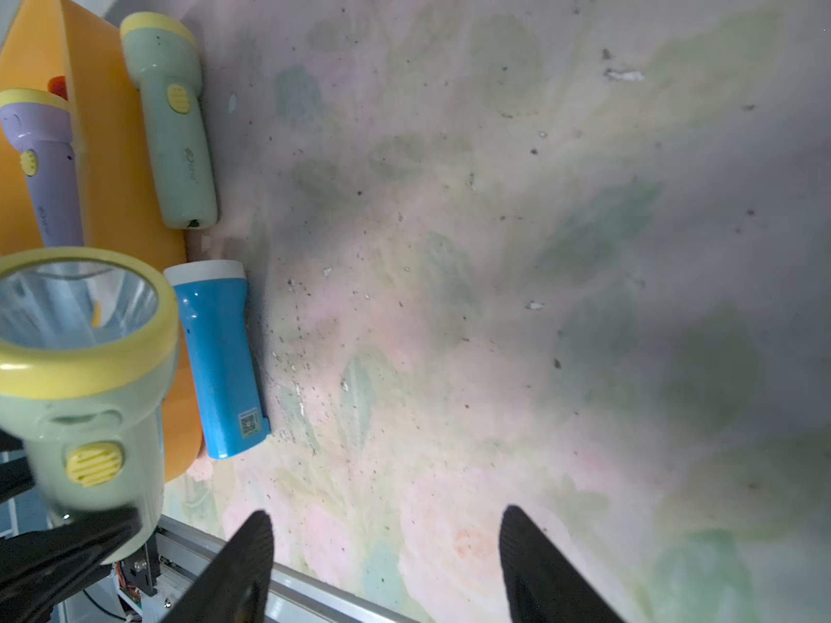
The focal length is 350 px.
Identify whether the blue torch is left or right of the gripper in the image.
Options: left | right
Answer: left
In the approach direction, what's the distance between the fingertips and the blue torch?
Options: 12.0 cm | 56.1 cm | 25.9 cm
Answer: 12.0 cm
